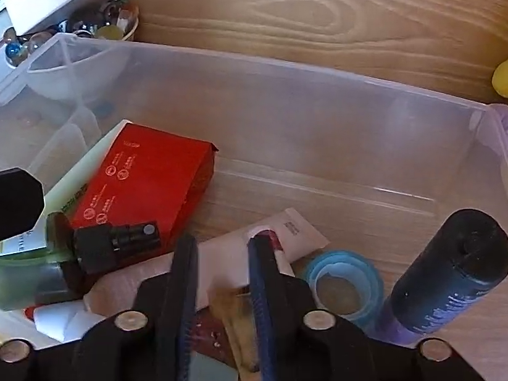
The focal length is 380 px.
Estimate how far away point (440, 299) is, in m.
0.093
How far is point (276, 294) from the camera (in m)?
0.088
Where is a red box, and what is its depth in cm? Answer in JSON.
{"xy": [155, 175], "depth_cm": 19.7}
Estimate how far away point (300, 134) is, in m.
0.209
